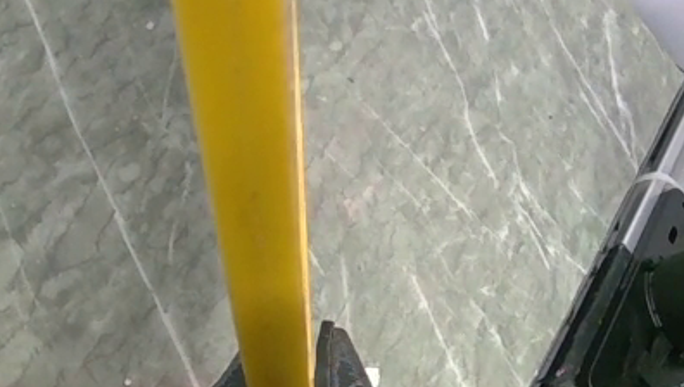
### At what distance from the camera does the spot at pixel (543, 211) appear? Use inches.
Roughly 17.3 inches.

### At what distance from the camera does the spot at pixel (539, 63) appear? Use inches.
Roughly 19.7 inches.

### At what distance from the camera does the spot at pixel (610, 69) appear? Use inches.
Roughly 21.7 inches.

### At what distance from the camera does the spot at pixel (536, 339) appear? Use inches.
Roughly 15.5 inches.

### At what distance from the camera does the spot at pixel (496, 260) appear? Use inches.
Roughly 15.7 inches.

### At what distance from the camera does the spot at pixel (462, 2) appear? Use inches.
Roughly 18.8 inches.

